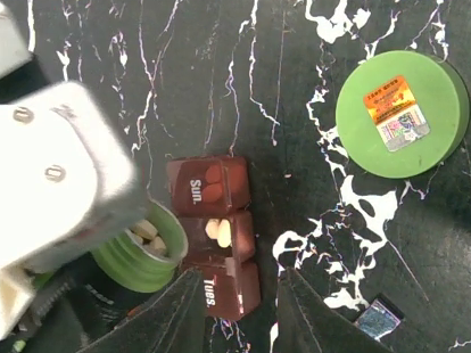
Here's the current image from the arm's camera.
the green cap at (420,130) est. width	5 cm
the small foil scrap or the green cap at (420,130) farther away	The small foil scrap
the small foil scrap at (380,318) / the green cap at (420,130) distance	9 cm
